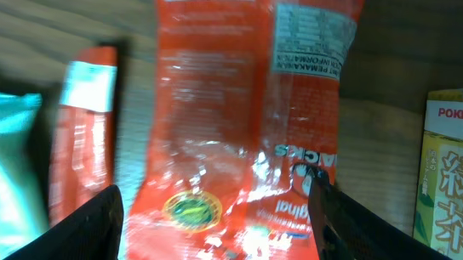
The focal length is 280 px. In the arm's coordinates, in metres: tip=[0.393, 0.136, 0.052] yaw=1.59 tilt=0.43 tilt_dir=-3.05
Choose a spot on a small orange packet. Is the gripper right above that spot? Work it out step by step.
Small orange packet: pixel (258, 23)
Going straight down, the gripper lands at: (211, 180)
Error right in the image ~ 0.020 m
Error up in the image ~ 0.073 m
Image right, in the arm's axes = (cos(yaw), sin(yaw)) = (cos(1.59), sin(1.59)) = (-0.019, 1.000)
Image up, in the arm's axes = (-sin(yaw), cos(yaw)) = (-1.000, -0.019)
Move = error right * image right + error up * image up = 0.020 * (-0.019, 1.000) + 0.073 * (-1.000, -0.019) = (-0.073, 0.019) m
Target = tip + move = (0.393, 0.136) + (-0.073, 0.019) = (0.320, 0.155) m
Distance to move = sqrt((-0.073)**2 + 0.019**2) = 0.075 m
Lined up (within 0.02 m)? 0.075 >= 0.02, so no
